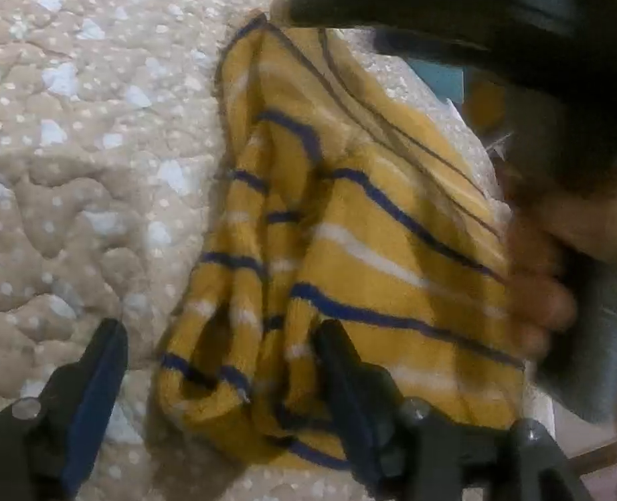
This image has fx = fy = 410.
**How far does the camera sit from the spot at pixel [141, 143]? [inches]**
~5.6 inches

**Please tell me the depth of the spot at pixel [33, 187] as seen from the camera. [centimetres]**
~10.2 centimetres

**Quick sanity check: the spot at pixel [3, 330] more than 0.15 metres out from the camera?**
no

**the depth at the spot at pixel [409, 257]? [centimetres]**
~14.8 centimetres

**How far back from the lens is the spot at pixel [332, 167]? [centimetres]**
~14.2 centimetres

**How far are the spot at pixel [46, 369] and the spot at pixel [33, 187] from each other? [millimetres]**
~55 millimetres

